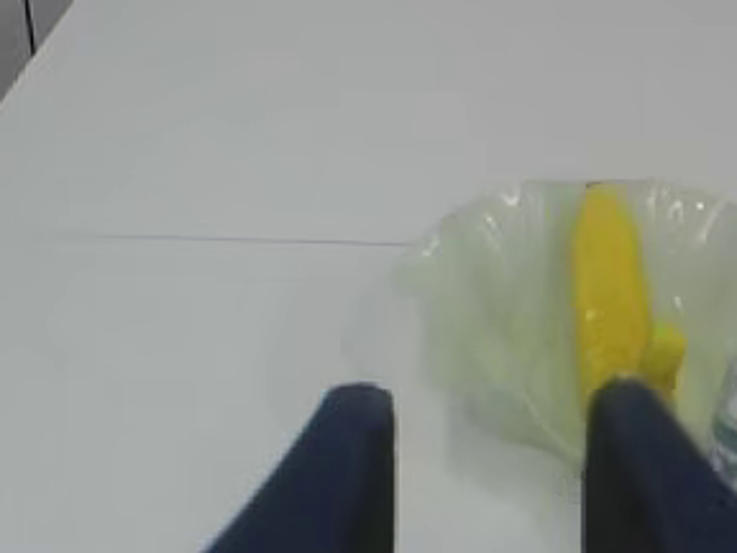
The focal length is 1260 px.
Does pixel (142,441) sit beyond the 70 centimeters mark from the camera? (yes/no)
no
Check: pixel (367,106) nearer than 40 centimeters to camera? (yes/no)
no
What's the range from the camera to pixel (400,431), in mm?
I'd say 587 millimeters.
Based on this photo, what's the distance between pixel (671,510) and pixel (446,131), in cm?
They're about 75.3 centimeters apart.
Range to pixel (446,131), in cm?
Roughly 83.6 centimeters from the viewpoint.
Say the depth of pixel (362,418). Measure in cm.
Close to 11.0 centimeters.
